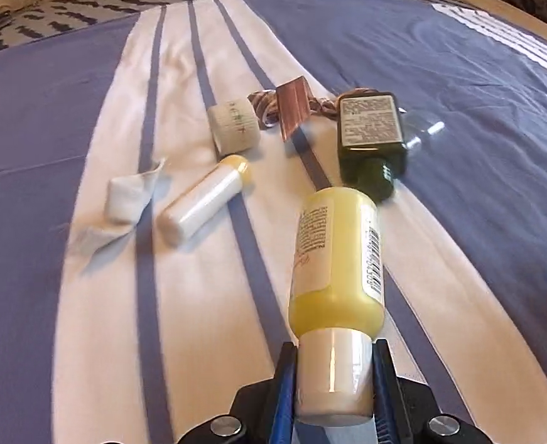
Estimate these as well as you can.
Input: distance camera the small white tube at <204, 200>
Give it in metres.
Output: 0.197 m
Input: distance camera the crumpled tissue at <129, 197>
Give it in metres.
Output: 0.203 m
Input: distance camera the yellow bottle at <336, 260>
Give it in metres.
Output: 0.111 m
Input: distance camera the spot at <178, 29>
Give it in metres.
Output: 0.513 m
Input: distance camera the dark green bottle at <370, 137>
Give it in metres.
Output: 0.214 m
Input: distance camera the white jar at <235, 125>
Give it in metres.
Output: 0.232 m
